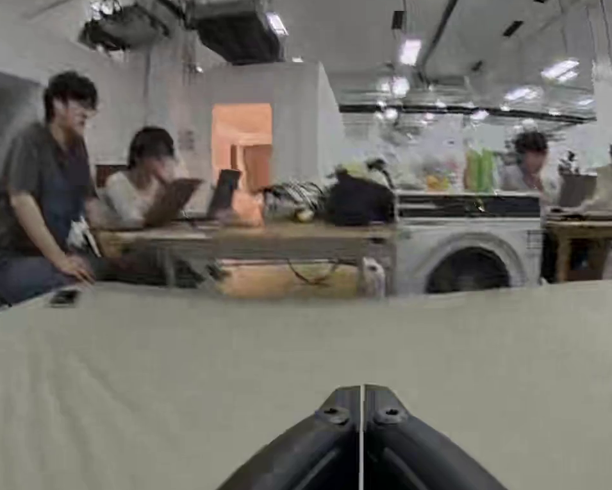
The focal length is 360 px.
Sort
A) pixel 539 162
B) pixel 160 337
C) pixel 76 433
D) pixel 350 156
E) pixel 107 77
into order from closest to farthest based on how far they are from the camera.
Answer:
pixel 76 433 → pixel 160 337 → pixel 539 162 → pixel 107 77 → pixel 350 156

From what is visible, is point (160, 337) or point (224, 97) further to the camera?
point (224, 97)

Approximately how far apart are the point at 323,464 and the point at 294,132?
6323 millimetres

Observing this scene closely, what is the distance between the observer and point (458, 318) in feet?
2.543

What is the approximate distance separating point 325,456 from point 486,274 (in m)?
1.390

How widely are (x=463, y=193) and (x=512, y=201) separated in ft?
0.652

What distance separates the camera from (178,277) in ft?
4.832

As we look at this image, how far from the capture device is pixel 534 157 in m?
1.891

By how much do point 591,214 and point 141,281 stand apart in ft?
6.077

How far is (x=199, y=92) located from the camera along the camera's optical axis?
6033 mm

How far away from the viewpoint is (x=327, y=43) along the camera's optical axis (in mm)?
7116

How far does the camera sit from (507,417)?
390 millimetres

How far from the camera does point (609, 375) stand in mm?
420

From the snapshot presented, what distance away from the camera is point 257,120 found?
245.62 inches

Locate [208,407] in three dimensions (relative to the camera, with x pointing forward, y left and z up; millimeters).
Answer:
(465, 138, -222)

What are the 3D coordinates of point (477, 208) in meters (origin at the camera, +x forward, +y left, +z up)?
(1.218, -0.620, 0.132)

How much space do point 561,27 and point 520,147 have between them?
626.9 cm

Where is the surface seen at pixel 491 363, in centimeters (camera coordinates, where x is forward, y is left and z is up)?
(54.4, -30.7, -20.6)

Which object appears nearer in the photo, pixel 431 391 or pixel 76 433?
pixel 76 433

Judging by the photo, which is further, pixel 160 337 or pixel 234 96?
pixel 234 96

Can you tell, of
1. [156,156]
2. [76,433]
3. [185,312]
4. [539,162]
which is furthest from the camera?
[539,162]

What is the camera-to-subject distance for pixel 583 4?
424.2 centimetres

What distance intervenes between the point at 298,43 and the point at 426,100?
308.8cm
